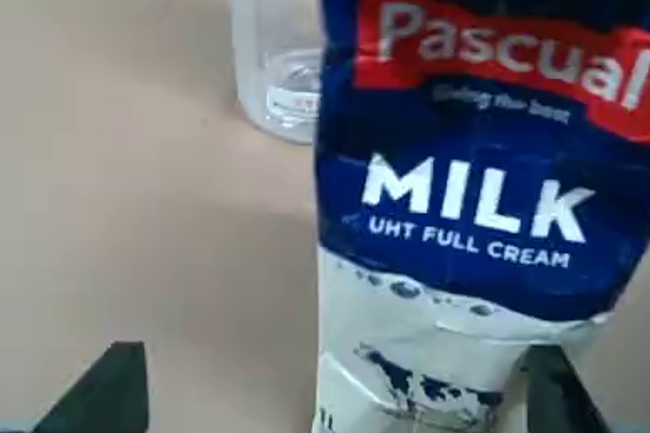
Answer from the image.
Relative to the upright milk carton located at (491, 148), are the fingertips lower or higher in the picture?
lower
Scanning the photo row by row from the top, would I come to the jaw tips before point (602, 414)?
yes
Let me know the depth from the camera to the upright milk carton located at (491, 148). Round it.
about 12 centimeters
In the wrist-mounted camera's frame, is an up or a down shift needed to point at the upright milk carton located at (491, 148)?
up
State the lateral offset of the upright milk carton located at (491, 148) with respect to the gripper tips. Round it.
3 centimeters right
